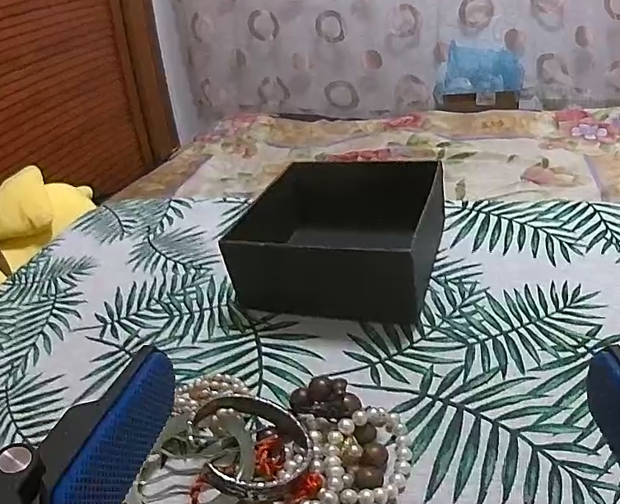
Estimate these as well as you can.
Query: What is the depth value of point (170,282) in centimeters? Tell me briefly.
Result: In camera coordinates, point (170,282) has a depth of 40.7 centimeters.
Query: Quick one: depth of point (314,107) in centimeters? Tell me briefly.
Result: Judging by eye, point (314,107) is 228.7 centimeters from the camera.
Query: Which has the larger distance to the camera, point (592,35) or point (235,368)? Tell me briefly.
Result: For point (592,35) versus point (235,368), the deeper object is point (592,35).
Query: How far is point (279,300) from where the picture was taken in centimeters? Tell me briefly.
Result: The camera's distance to point (279,300) comes out to 33.7 centimeters.
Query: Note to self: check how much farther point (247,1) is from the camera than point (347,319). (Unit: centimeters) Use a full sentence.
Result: Along the optical axis, point (247,1) is offset behind point (347,319) by 178.0 centimeters.
